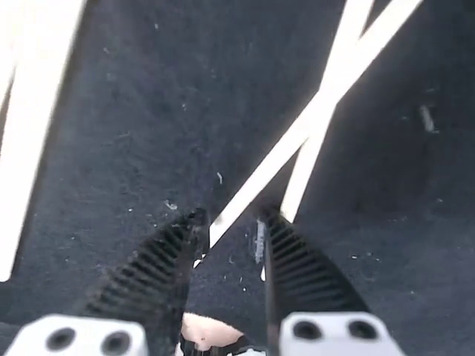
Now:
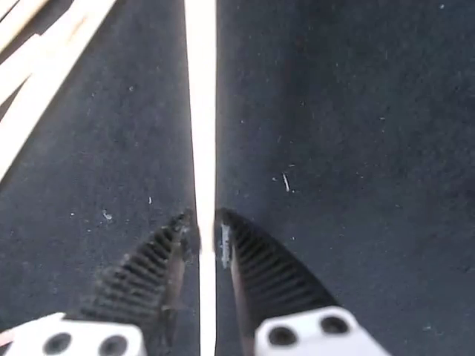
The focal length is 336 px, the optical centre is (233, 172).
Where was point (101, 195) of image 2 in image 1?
[156, 179]
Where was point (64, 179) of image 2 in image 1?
[108, 169]
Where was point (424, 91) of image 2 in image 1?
out of view
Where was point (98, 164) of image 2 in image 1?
[141, 143]
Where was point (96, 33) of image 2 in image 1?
out of view
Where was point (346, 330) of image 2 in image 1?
on the gripper
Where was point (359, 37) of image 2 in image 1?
out of view
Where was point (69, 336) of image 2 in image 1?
on the gripper
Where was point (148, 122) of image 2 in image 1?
[188, 70]
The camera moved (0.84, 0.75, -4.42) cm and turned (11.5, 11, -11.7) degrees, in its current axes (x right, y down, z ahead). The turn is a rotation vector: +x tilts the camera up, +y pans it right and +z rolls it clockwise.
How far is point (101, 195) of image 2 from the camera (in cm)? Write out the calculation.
Match in image 1: (156, 179)
Lens distortion: small
With the camera's turn undone = (156, 179) rotated by (-11.5, -11, 11.7) degrees = (75, 226)
Shift in y = 226 - 195 = 31 px
Pixels from centre = 226 - 172 = 54 px
Depth = (focal length × move down - pixels from centre × move ahead) / shift = (336 × 0.75 - 54 × (-4.42)) / 31 = (252 - (-238.68)) / 31 = 490.68 / 31 = 15.8 cm
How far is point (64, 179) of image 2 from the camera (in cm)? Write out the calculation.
Match in image 1: (108, 169)
Lens distortion: small
With the camera's turn undone = (108, 169) rotated by (-11.5, -11, 11.7) degrees = (23, 205)
Shift in x = 23 - 64 = -41 px
Pixels from centre = 23 - 233 = -210 px
Depth = (focal length × move right - pixels from centre × move ahead) / shift = (336 × 0.84 - (-210) × (-4.42)) / (-41) = (282.24 - 928.2) / (-41) = -645.96 / (-41) = 15.8 cm
